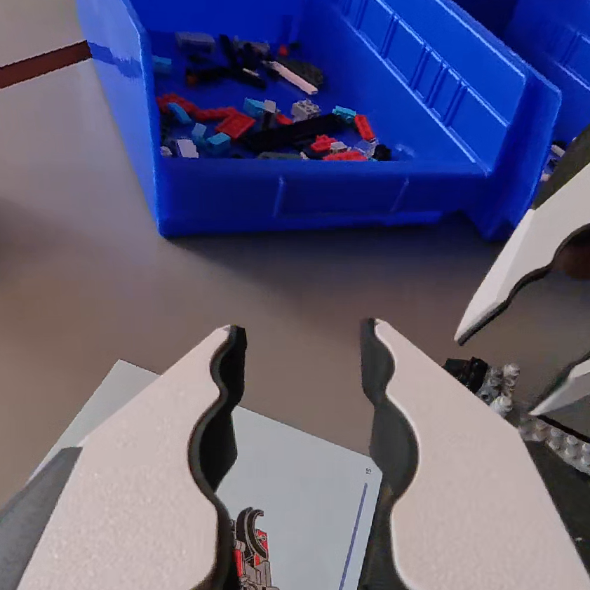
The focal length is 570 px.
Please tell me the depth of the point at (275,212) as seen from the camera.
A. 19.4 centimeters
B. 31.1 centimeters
B.
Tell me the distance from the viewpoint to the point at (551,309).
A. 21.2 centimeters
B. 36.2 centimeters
B.
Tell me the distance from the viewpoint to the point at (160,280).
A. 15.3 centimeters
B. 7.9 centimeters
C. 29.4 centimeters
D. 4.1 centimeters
C.
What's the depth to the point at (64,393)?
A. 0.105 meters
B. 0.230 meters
B.
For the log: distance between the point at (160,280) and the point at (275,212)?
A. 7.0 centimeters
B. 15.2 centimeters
A.
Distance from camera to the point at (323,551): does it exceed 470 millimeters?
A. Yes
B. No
B.
